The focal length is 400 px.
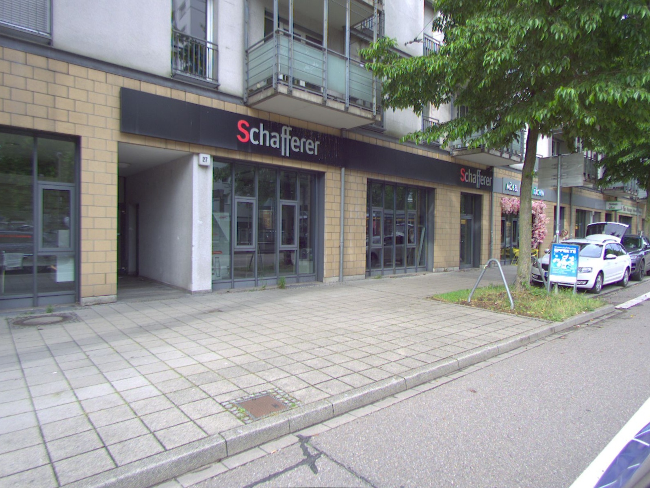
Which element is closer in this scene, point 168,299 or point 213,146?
point 168,299

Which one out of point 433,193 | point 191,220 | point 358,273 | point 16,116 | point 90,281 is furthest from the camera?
point 433,193

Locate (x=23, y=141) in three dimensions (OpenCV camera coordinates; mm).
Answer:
(-5829, -1911, 7718)

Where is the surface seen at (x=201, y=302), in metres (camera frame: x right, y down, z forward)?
(-2.40, 1.10, 7.83)

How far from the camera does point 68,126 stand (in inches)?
278

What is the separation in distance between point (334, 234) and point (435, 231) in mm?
5000

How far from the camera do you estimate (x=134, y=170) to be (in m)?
11.4

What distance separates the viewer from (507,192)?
18.0 meters

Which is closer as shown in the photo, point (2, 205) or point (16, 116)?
point (16, 116)

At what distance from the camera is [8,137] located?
24.4ft

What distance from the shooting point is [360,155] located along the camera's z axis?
1162cm

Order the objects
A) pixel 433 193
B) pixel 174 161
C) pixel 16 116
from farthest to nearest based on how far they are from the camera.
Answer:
pixel 433 193, pixel 174 161, pixel 16 116

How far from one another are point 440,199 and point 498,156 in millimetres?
2889

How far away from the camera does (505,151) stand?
15008 millimetres

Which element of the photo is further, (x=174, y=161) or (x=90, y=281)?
(x=174, y=161)

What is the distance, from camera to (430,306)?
798 cm

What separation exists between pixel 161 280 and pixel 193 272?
1.93 metres

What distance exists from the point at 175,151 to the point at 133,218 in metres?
4.92

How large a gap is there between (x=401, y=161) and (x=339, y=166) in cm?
253

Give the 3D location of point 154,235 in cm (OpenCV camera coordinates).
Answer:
(-448, -21, 1056)

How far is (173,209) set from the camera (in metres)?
9.52

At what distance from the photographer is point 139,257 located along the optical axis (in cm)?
1157

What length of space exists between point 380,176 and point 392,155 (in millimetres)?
751
